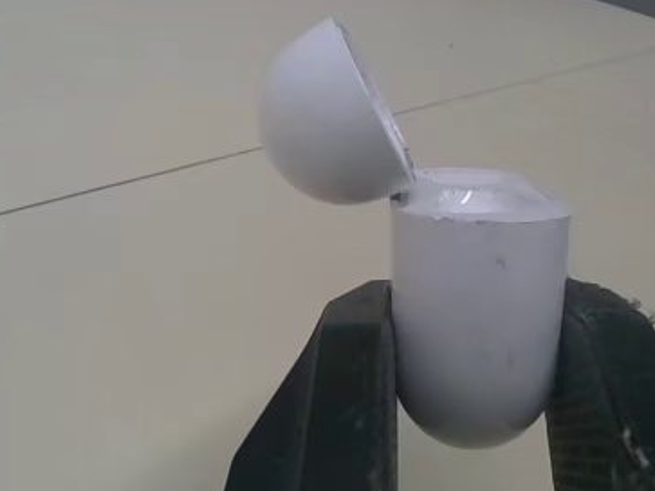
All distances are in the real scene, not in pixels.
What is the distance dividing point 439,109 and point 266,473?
34.7 centimetres

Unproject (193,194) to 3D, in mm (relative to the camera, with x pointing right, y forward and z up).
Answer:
(-51, 283, 20)

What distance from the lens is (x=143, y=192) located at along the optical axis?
0.920ft

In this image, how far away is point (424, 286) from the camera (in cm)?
7.5

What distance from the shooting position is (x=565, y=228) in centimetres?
7.6

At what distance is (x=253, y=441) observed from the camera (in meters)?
0.068

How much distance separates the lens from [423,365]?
0.077m

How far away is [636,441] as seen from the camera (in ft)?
0.197

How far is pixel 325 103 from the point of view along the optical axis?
2.95 inches

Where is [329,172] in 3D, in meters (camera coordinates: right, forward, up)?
(0.000, 0.080, 0.008)

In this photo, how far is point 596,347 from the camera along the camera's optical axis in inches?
2.76

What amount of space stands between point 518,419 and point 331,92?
0.041 m

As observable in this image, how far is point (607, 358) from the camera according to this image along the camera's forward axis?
68mm

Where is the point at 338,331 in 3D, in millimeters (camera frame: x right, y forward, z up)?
(1, 77, -9)
